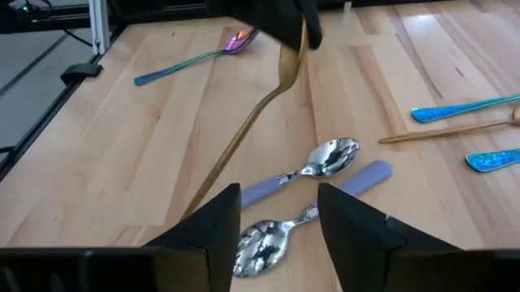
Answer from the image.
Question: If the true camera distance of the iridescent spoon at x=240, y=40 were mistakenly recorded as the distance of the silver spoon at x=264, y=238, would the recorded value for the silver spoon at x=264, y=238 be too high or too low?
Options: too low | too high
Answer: too high

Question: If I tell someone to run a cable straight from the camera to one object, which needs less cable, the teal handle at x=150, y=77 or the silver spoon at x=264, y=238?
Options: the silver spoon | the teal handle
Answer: the silver spoon

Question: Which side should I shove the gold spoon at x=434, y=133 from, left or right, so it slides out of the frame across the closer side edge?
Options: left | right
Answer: left

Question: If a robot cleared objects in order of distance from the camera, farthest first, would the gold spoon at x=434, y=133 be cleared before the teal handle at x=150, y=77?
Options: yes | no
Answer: no

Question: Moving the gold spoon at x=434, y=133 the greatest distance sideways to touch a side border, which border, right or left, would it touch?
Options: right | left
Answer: left

